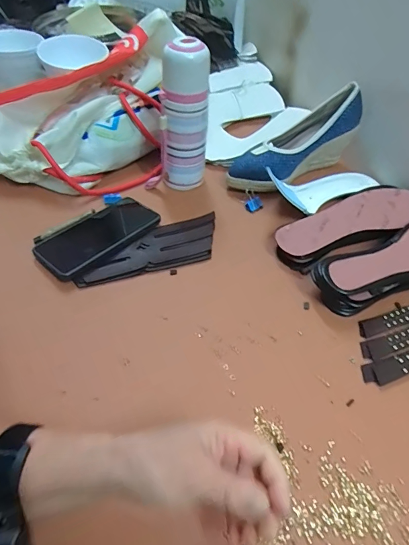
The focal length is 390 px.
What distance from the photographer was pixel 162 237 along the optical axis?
1.717 feet

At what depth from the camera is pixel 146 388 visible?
39.8 cm

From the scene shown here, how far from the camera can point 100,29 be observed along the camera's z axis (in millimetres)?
852

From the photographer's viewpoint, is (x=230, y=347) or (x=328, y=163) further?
(x=328, y=163)

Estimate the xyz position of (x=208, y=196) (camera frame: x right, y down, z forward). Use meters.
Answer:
(0.006, -0.118, 0.591)

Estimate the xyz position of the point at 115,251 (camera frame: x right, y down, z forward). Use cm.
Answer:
(-11.5, -2.8, 49.6)

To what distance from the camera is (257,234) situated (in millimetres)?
542

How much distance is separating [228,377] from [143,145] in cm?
38.9

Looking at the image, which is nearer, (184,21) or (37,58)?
(37,58)

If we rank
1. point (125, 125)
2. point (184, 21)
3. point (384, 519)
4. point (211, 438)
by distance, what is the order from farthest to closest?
point (184, 21)
point (125, 125)
point (384, 519)
point (211, 438)

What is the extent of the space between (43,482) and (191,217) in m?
0.375

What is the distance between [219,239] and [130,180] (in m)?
0.181

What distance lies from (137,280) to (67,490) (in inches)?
9.93

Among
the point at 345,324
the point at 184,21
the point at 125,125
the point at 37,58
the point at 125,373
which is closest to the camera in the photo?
the point at 125,373

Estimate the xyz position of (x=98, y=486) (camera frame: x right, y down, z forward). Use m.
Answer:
(-0.073, 0.148, 0.274)

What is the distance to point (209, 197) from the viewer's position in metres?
0.591

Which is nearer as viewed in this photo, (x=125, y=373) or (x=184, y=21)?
(x=125, y=373)

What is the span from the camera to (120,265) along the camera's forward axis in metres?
0.493

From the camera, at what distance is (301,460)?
14.28 inches

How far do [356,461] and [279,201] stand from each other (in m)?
0.375

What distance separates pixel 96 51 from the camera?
0.734m

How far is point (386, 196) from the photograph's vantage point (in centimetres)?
56.6

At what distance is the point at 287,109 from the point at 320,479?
2.072 feet
